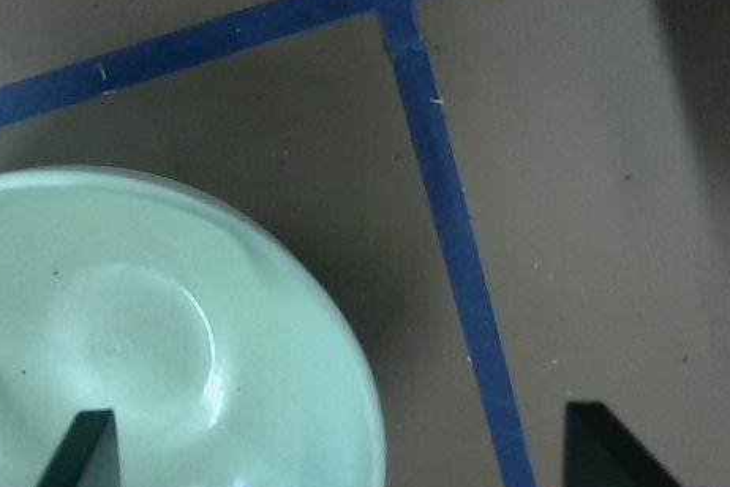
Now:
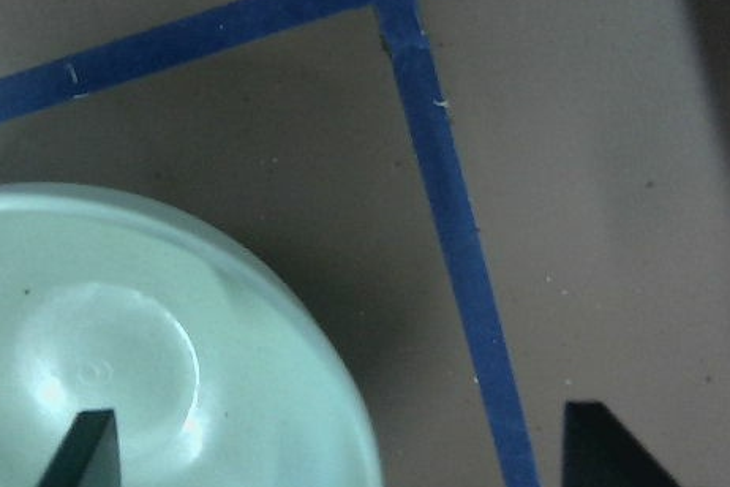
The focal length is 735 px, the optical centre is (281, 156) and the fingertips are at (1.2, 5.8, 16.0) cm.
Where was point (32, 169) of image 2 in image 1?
[64, 158]
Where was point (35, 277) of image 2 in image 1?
[63, 259]
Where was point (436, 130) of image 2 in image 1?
[433, 126]
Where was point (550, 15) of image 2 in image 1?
[536, 21]
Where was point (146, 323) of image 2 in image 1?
[165, 303]
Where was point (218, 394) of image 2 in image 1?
[231, 370]
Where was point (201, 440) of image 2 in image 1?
[215, 413]
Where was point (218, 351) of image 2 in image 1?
[233, 329]
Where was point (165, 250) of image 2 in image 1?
[185, 233]
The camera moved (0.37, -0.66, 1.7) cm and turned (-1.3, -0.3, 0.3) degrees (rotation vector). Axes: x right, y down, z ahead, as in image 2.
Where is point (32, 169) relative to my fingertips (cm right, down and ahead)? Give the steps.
In image 1: (64, 158)
Lens distortion: small
Corrected for the turn = (64, 158) rotated by (1.3, 0.3, -0.3) degrees = (68, 142)
Parallax in x = 68 - 32 = 36 px
Pixels from centre = 68 - 281 = -213 px
Depth = (focal length · move right - pixels from centre · move ahead) / parallax = (735 · 0.37 - (-213) · 1.7) / 36 = (271.95 - (-362.1)) / 36 = 634.05 / 36 = 17.6 cm
Right of the camera = (x - centre x) · depth / focal length = (32 - 281) · 17.6 / 735 = -6.0 cm
Down from the camera = (y - centre y) · depth / focal length = (169 - 156) · 17.6 / 735 = 0.3 cm
From the fingertips = (right, down, depth) - fingertips = (-6.0, 0.3, 17.6) - (1.2, 5.8, 16.0) = (-7.2, -5.5, 1.6) cm
If I closed now, would that point be between the fingertips? no
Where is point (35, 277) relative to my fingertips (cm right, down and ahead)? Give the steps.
In image 1: (63, 259)
Lens distortion: small
Corrected for the turn = (63, 259) rotated by (1.3, 0.3, -0.3) degrees = (68, 243)
Parallax in y = 243 - 277 = -34 px
Pixels from centre = 243 - 156 = 87 px
Depth = (focal length · move down - pixels from centre · move ahead) / parallax = (735 · (-0.66) - 87 · 1.7) / (-34) = (-485.1 - 147.9) / (-34) = -633 / (-34) = 18.6 cm
Right of the camera = (x - centre x) · depth / focal length = (35 - 281) · 18.6 / 735 = -6.2 cm
Down from the camera = (y - centre y) · depth / focal length = (277 - 156) · 18.6 / 735 = 3.1 cm
From the fingertips = (right, down, depth) - fingertips = (-6.2, 3.1, 18.6) - (1.2, 5.8, 16.0) = (-7.4, -2.7, 2.6) cm
If I closed now, would that point be between the fingertips? no
